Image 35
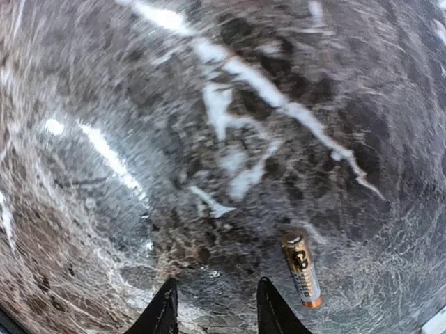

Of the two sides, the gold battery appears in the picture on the right.
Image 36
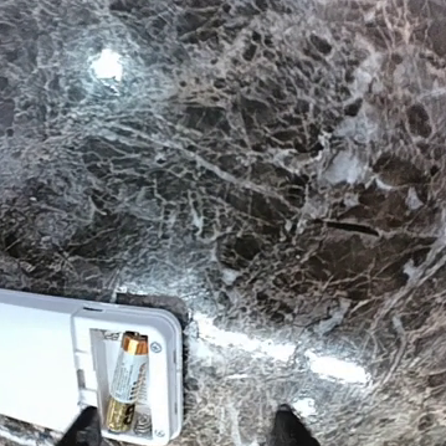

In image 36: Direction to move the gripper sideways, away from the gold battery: right.
